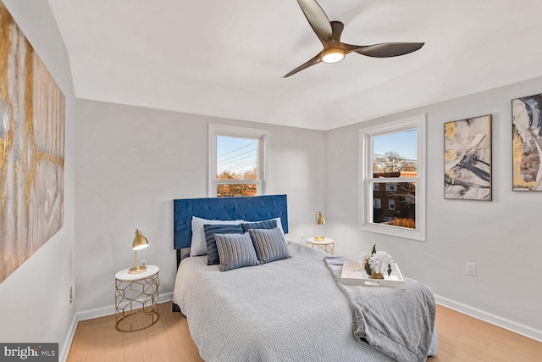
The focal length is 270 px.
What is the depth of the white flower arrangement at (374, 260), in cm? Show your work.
Edge pixels: (360, 260), (393, 260)
Actual span: about 25.9 cm
Span in pixels = 393 - 360 = 33 px
Distance from the camera = focal length * actual span / span in pixels = 270 * 25.9 / 33 = 211.9 cm
